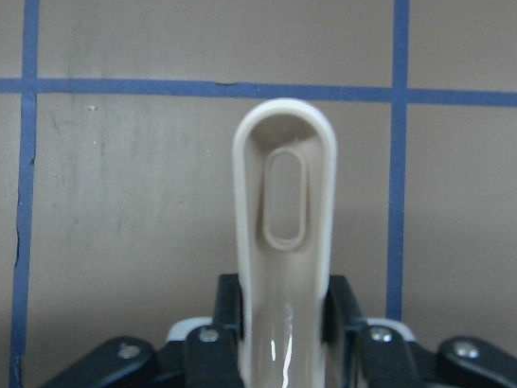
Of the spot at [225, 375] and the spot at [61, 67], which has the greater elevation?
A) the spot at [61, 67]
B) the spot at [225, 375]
B
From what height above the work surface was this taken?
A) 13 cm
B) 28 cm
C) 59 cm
B
